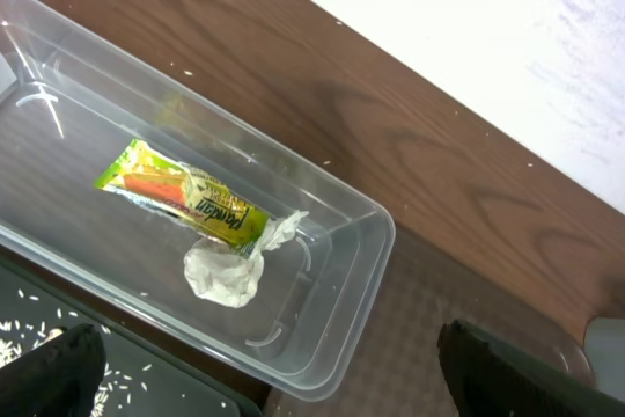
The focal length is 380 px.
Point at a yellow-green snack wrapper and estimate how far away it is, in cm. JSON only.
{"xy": [169, 187], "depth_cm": 30.0}
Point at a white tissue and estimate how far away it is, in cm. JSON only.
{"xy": [223, 276], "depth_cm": 28.6}
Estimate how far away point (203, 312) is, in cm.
30.2
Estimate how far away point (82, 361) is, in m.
0.087
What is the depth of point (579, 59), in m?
0.351
